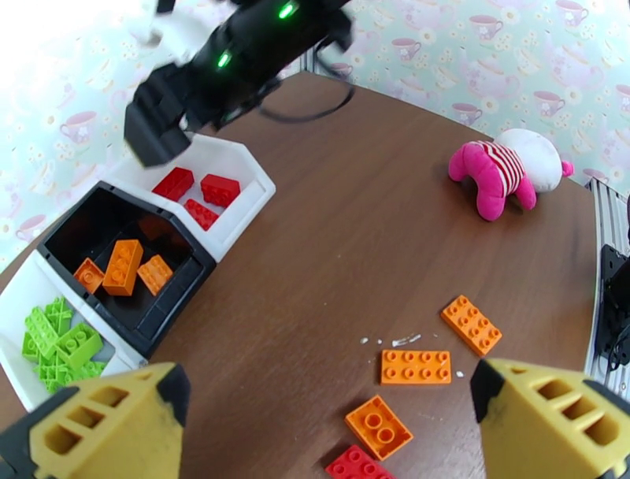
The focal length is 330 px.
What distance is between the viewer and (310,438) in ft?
0.742

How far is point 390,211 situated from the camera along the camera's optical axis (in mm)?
406

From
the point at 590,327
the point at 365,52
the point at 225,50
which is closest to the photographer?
the point at 225,50

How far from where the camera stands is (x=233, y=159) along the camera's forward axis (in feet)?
1.195

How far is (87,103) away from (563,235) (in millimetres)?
750

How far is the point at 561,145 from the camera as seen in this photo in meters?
0.522

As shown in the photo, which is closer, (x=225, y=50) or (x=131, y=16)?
(x=225, y=50)

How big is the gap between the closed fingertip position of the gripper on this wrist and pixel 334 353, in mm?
201

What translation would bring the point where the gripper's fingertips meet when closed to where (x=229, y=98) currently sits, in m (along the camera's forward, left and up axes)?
(0.120, 0.066, 0.139)

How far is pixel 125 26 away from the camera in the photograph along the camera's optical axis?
36.3cm

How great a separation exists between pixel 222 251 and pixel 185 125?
135 mm

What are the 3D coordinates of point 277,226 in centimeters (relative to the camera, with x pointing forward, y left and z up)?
(38.4, 5.0, 0.4)

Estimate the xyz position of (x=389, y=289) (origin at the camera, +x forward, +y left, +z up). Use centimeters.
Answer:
(32.8, -6.9, -6.0)

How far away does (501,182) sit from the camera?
37.0 cm

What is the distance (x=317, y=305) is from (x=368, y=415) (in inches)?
4.80

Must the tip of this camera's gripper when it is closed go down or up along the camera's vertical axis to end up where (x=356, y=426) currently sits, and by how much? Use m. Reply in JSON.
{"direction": "down", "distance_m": 0.105}

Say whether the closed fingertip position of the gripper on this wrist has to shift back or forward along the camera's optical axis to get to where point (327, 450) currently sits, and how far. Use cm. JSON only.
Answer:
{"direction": "forward", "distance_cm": 12.9}

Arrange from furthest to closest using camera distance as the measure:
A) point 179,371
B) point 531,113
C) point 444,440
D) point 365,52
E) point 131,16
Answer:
point 365,52, point 531,113, point 131,16, point 444,440, point 179,371

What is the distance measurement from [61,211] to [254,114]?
1.295 feet

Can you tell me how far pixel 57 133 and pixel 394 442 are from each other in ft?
1.888

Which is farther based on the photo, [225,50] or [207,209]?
[207,209]

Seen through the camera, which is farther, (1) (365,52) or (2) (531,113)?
(1) (365,52)

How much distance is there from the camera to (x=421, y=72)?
0.630 meters

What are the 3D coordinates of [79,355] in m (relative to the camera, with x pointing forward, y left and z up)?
(0.228, 0.231, -0.120)

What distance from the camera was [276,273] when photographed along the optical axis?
339mm

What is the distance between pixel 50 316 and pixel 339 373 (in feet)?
1.024

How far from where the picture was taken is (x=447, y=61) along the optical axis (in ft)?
1.900
